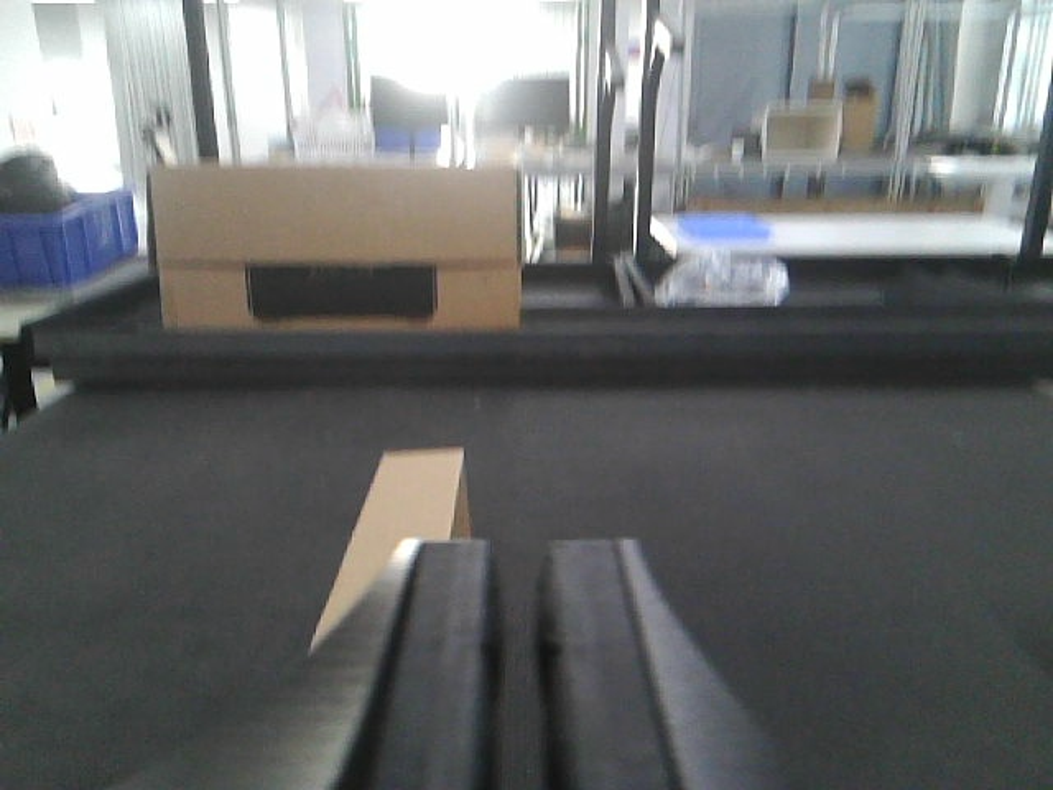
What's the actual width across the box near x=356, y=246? about 0.21 m
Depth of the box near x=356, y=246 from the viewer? about 1.05 m
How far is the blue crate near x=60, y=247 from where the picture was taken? about 1.62 m
